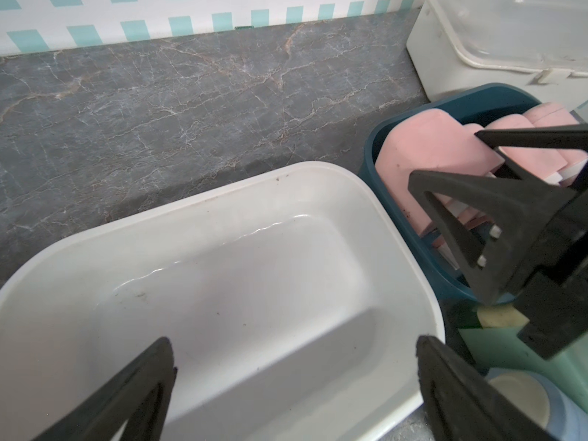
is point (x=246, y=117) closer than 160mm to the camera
No
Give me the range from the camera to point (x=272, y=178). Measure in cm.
Around 18.2cm
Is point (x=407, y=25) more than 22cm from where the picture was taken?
Yes
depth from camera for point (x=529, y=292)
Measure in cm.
Around 10.9cm
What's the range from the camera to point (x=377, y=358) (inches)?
Around 7.8in
